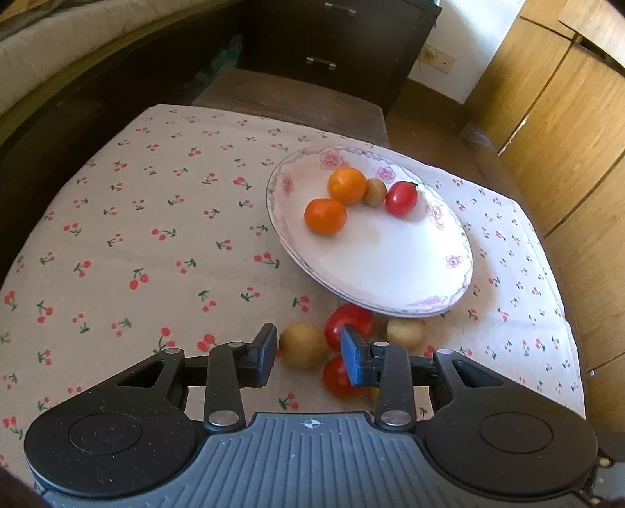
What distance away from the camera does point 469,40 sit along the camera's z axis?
2.871ft

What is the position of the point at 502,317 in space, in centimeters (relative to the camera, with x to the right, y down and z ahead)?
(19.4, 5.3, 24.9)

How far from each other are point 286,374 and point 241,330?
0.040m

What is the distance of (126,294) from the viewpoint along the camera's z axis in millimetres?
166

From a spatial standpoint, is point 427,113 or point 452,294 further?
point 427,113

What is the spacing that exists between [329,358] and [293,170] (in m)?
0.159

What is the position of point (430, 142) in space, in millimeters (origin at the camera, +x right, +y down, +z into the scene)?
(466, -479, 1011)

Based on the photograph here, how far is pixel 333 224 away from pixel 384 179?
10.7 cm

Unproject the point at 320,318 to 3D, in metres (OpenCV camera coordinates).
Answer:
(0.006, 0.037, 0.201)

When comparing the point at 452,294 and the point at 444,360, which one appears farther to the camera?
the point at 452,294

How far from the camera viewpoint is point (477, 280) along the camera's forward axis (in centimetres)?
27.1

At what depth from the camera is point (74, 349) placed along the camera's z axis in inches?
5.21

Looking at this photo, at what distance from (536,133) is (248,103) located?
0.960m

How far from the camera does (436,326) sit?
0.732 feet

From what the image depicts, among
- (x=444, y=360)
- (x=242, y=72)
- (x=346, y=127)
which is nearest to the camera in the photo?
(x=444, y=360)

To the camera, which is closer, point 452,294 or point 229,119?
point 452,294

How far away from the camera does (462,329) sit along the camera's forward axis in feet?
0.750

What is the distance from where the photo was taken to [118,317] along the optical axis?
0.156 metres

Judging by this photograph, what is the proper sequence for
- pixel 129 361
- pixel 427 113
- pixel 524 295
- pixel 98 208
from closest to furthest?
pixel 129 361
pixel 98 208
pixel 524 295
pixel 427 113

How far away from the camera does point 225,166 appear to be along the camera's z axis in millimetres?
266

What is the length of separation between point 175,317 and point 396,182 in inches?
8.95

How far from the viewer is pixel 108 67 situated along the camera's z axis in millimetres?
224

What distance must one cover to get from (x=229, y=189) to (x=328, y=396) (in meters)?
0.189
